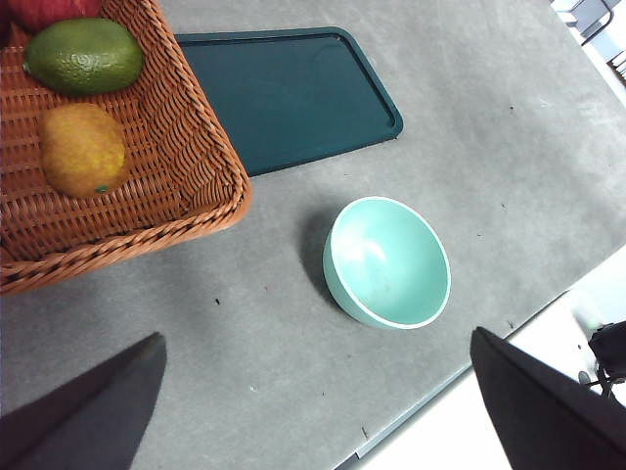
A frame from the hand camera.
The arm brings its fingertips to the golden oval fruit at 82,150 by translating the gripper 6.2 in left, 0.8 in up and 7.6 in forward.
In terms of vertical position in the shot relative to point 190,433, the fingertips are further up.
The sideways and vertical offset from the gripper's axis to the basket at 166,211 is 4.9 in left and 1.4 in down.
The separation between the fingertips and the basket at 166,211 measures 10.6 in.
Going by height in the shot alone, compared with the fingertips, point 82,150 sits higher.
